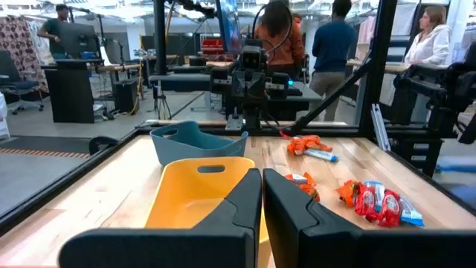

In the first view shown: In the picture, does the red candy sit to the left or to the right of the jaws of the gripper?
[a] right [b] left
a
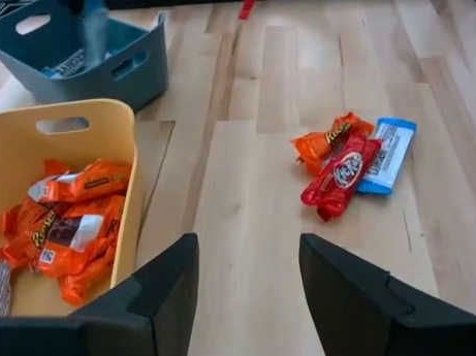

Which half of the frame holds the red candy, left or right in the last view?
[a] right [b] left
a
